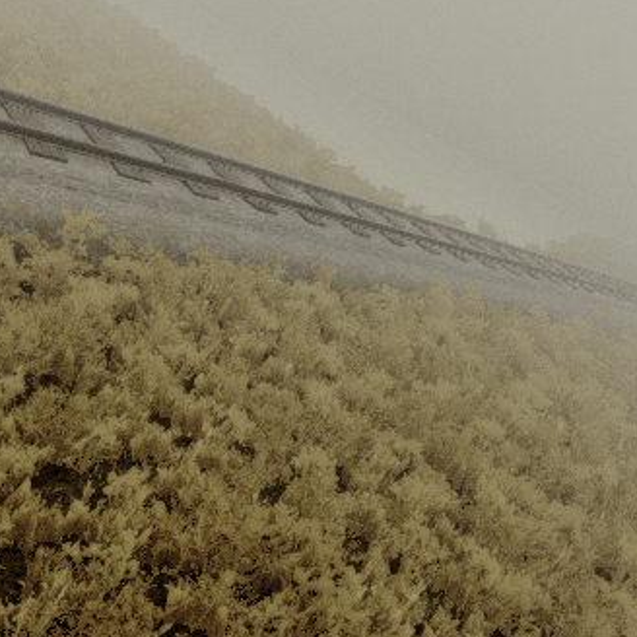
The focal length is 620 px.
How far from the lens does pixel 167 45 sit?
91.1 ft

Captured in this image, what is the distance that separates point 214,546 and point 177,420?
5.68 feet

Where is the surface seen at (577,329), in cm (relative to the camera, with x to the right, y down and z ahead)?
(660, 27, 1531)

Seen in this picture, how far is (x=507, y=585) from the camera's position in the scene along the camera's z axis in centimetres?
527

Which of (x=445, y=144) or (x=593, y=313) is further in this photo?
(x=445, y=144)

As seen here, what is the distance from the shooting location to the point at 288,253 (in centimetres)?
1043

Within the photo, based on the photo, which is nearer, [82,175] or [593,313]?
[82,175]

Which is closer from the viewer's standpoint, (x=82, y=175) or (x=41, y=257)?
(x=41, y=257)

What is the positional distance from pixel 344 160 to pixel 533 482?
21.9m

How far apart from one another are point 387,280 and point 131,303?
5559 millimetres

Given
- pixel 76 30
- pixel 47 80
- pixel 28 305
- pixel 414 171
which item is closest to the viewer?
pixel 28 305

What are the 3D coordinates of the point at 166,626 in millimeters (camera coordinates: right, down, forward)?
(-961, 1967, 4023)

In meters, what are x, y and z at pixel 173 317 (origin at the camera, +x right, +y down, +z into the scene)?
(-1.64, -0.01, 7.29)

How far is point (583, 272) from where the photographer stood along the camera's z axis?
22.9 metres

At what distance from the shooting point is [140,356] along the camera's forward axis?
5915 mm

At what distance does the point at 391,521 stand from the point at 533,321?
902 cm

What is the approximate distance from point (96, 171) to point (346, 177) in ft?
35.3

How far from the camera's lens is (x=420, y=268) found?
526 inches

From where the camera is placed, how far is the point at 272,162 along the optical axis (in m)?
17.0

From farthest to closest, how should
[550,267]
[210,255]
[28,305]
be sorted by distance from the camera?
1. [550,267]
2. [210,255]
3. [28,305]
